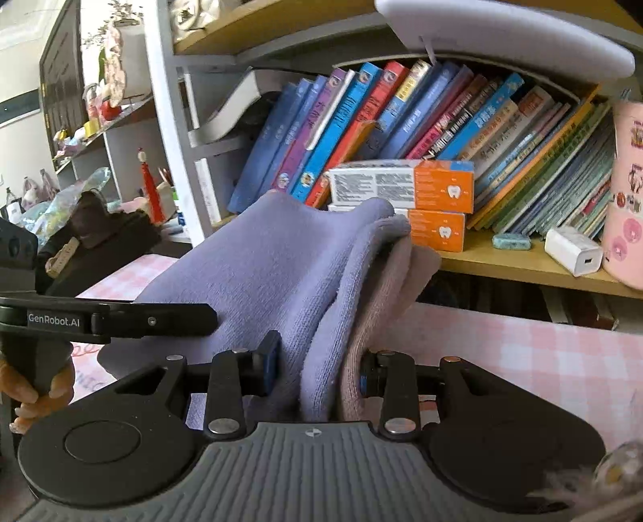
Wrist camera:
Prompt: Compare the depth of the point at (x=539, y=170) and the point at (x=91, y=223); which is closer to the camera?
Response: The point at (x=539, y=170), it seems.

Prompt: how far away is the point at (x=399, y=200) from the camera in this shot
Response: Roughly 27.7 cm.

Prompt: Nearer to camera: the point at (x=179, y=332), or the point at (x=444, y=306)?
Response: That would be the point at (x=179, y=332).

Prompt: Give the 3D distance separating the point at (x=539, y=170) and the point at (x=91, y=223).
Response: Estimated: 70.2 cm.

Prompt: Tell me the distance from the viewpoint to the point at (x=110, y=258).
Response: About 48.7 cm.

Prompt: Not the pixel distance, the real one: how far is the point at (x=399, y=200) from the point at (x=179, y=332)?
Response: Close to 22.5 cm.

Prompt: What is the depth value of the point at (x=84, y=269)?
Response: That's 44.4 cm.

